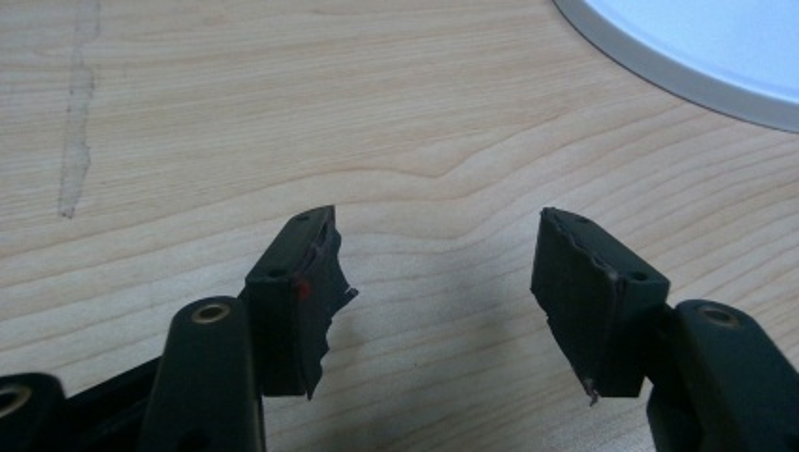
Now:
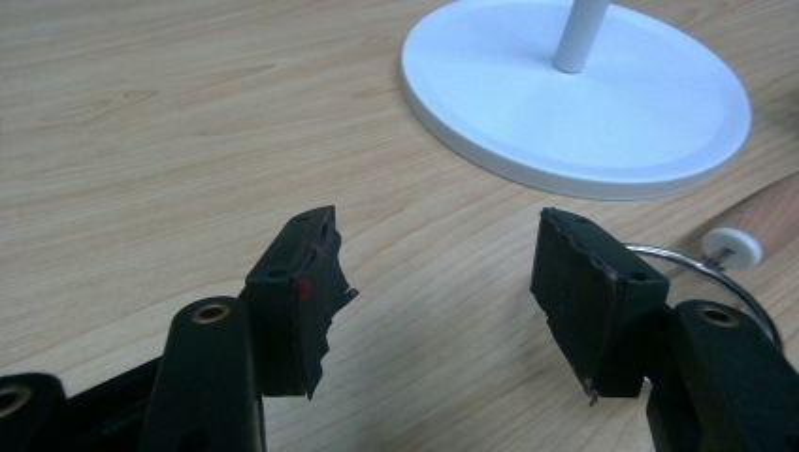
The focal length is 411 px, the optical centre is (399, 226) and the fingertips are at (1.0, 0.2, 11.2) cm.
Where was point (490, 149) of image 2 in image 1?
[679, 61]
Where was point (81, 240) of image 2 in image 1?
[190, 109]
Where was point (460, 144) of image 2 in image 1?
[631, 52]
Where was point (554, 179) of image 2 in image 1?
[751, 102]
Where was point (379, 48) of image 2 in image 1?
out of view
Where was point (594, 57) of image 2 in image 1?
out of view
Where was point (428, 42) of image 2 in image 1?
out of view
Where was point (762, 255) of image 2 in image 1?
out of view
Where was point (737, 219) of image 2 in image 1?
out of view
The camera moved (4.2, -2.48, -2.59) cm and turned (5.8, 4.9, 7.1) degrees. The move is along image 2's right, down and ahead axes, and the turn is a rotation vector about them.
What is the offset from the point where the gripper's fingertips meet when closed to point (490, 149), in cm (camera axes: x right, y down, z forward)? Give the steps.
Match in image 1: (679, 61)
Lens distortion: small
Without the rotation = (679, 61) rotated by (-5.8, -4.9, -7.1) degrees = (604, 86)
Parallax in x = 604 - 490 = 114 px
Pixels from centre = 604 - 399 = 205 px
Depth = (focal length * move right - pixels from centre * move ahead) / parallax = (411 * 4.2 - 205 * (-2.59)) / 114 = (1726.2 - (-530.95)) / 114 = 2257.15 / 114 = 19.8 cm
Right of the camera = (x - centre x) * depth / focal length = (490 - 399) * 19.8 / 411 = 4.4 cm
Down from the camera = (y - centre y) * depth / focal length = (149 - 226) * 19.8 / 411 = -3.7 cm
Offset = (right, down, depth) - fingertips = (4.4, -3.7, 19.8) - (1.0, 0.2, 11.2) = (3.4, -3.9, 8.6) cm
Between the fingers? no
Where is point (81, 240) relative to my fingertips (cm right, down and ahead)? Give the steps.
Match in image 1: (190, 109)
Lens distortion: small
Without the rotation = (190, 109) rotated by (-5.8, -4.9, -7.1) degrees = (138, 178)
Parallax in y = 178 - 240 = -62 px
Pixels from centre = 178 - 226 = -48 px
Depth = (focal length * move down - pixels from centre * move ahead) / parallax = (411 * (-2.48) - (-48) * (-2.59)) / (-62) = (-1019.28 - 124.32) / (-62) = -1143.6 / (-62) = 18.4 cm
Right of the camera ~ -14.4 cm
Down from the camera ~ 0.6 cm
Offset = (right, down, depth) - fingertips = (-14.4, 0.6, 18.4) - (1.0, 0.2, 11.2) = (-15.4, 0.4, 7.2) cm
Between the fingers? no
